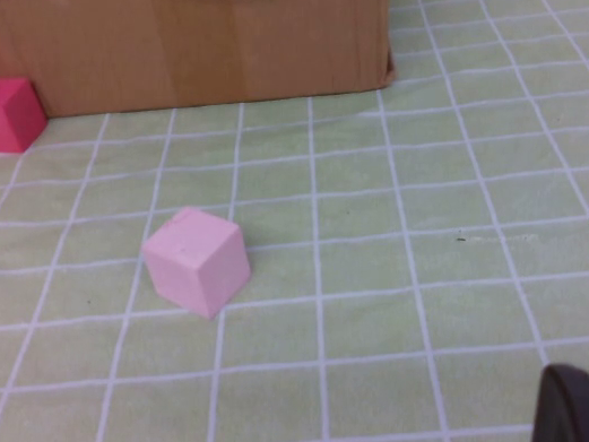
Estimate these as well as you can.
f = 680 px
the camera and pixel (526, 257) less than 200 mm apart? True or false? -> False
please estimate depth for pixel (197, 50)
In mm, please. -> ~461 mm
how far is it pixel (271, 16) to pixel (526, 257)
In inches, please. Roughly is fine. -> ~9 in
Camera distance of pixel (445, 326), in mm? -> ~325 mm
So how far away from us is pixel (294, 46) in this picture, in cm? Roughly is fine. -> ~46 cm
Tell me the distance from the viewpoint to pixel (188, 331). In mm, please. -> ~340 mm
